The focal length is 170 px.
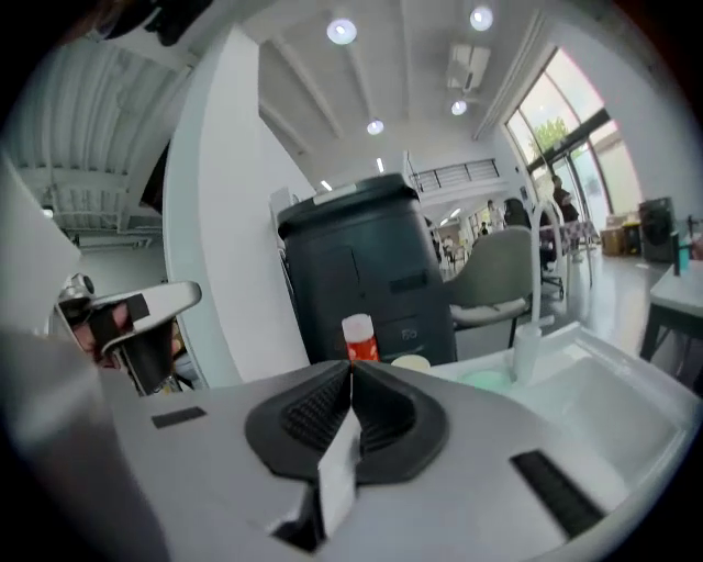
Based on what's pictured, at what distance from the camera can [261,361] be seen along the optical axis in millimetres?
327

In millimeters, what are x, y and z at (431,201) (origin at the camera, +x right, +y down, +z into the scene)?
(2441, -2377, 4483)

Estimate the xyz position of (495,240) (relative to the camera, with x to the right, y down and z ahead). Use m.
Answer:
(0.494, -0.131, 0.450)

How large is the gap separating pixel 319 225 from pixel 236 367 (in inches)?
17.14

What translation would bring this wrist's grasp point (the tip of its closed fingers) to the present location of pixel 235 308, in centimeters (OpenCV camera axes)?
(-23.3, 0.9, 19.4)

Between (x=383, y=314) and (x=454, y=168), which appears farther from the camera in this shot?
(x=454, y=168)

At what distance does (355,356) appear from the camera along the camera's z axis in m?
0.29

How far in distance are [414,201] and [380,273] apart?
10.21 inches

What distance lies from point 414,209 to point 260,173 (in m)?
0.51

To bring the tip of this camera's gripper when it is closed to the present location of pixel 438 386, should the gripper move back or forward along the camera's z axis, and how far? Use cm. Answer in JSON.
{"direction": "back", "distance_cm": 4.3}

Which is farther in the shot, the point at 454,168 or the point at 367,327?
the point at 454,168

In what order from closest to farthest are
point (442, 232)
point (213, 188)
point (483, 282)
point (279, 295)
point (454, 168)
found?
point (213, 188) < point (279, 295) < point (483, 282) < point (454, 168) < point (442, 232)

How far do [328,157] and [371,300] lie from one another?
19.595ft

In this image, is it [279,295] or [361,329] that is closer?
[361,329]

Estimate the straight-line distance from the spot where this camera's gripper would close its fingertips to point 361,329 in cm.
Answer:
18.4

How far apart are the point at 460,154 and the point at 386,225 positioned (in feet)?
19.47

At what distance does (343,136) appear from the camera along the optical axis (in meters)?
4.30

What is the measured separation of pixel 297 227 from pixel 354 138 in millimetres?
5713

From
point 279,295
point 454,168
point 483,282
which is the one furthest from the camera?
point 454,168

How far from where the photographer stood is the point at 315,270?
1.712ft

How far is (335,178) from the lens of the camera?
5092mm

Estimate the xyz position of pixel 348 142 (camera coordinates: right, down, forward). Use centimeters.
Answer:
(-7.3, -437.8, 438.3)

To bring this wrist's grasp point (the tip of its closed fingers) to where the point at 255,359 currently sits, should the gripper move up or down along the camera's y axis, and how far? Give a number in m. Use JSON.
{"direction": "down", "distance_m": 0.124}

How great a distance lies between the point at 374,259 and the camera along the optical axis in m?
0.48

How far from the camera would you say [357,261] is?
48.8cm

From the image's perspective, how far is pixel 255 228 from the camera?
398 millimetres

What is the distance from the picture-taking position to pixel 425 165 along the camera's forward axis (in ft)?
13.87
